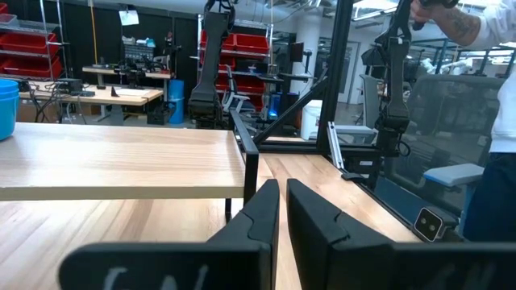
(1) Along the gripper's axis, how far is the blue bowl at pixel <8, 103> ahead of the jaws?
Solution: Something like 178mm.
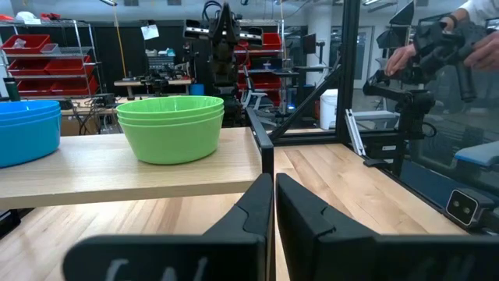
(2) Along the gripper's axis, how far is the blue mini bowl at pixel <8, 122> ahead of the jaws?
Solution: Something like 151mm.
